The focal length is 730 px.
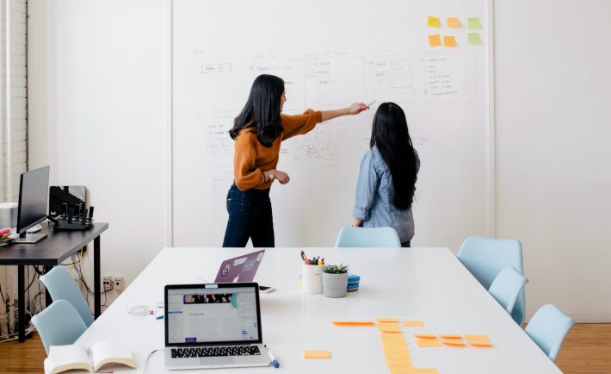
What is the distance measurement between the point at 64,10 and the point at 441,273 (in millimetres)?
3321

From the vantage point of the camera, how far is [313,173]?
5.13 meters

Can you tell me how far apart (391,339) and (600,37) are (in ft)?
11.3

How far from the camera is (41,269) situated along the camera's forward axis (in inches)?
203

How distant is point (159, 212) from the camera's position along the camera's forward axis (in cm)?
520

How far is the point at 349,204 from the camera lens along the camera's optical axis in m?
5.13

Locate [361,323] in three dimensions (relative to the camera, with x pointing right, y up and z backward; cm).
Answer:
(20, -50, -268)

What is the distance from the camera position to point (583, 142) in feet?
16.7

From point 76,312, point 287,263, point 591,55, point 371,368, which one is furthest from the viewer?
point 591,55

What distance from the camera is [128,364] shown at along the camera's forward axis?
226cm

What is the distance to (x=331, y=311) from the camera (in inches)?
112

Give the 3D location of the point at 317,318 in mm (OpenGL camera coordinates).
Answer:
(47, -498, -2750)

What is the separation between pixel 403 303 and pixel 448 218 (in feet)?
7.50

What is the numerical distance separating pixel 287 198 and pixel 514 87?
1762 mm

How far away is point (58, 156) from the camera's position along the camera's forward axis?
5188mm

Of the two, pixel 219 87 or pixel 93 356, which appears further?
pixel 219 87

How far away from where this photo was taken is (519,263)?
12.1 ft

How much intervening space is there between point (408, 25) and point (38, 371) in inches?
128

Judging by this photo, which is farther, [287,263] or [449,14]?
[449,14]

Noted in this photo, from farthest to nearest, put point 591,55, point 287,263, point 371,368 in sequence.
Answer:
point 591,55 → point 287,263 → point 371,368

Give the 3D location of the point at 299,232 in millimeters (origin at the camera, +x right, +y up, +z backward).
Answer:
(-46, -321, -5160)

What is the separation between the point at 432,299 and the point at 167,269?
4.22 ft

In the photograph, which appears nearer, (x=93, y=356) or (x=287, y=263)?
(x=93, y=356)
